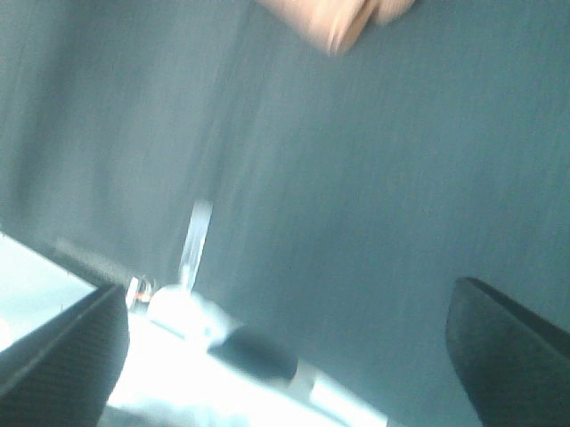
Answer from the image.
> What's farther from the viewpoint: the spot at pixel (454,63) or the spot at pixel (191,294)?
the spot at pixel (191,294)
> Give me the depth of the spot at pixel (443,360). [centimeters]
34.3 cm
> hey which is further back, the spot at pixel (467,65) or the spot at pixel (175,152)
the spot at pixel (175,152)
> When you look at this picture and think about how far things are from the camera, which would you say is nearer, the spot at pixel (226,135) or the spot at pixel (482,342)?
the spot at pixel (482,342)
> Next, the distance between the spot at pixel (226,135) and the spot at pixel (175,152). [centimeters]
5.5 cm
